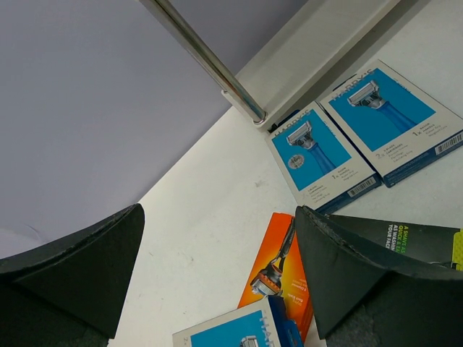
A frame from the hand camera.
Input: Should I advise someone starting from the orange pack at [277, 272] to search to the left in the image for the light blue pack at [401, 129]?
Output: no
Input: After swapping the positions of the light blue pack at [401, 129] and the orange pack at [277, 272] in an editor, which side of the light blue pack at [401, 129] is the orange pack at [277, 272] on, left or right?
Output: right
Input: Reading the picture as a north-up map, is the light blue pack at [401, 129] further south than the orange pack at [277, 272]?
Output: no
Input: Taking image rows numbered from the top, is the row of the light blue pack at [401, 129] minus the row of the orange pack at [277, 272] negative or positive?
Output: negative
